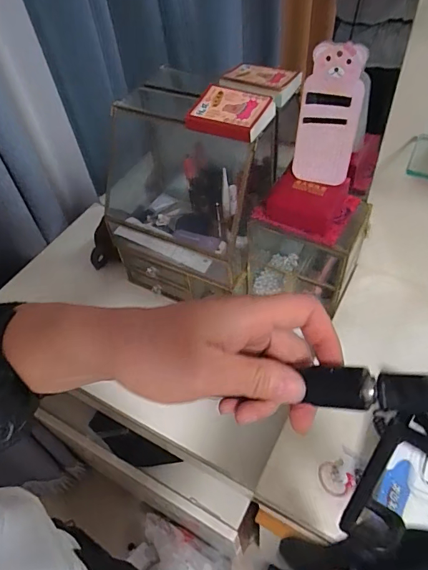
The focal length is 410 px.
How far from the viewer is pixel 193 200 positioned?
760mm

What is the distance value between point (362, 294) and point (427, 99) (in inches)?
12.66

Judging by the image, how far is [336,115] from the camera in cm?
51.9

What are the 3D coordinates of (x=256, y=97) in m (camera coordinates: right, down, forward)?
(0.057, -0.255, 0.559)

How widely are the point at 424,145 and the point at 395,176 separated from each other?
0.072 m

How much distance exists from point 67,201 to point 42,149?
13.6cm

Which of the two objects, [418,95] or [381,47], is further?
[381,47]

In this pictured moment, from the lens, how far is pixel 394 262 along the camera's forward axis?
0.667 metres

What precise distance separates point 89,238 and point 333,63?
0.656 metres

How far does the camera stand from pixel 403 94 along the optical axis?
1.586 feet

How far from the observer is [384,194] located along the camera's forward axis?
1.966ft

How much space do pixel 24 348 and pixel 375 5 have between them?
3.436ft

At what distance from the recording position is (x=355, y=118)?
514 millimetres

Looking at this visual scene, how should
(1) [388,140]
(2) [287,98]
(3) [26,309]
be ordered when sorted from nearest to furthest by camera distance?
(3) [26,309]
(1) [388,140]
(2) [287,98]

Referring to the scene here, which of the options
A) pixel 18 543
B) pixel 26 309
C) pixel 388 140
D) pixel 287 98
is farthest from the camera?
pixel 287 98

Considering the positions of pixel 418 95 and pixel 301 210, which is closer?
pixel 418 95

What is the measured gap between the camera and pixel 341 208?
58.7 cm

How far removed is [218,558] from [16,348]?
1070 millimetres

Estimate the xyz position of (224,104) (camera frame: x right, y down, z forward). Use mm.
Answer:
(15, -248, 564)

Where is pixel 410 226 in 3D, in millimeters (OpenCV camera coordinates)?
(296, -89, 621)

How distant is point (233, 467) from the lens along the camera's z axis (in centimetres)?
67.3

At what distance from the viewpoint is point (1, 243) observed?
846 mm

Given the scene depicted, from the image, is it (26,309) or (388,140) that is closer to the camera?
(26,309)
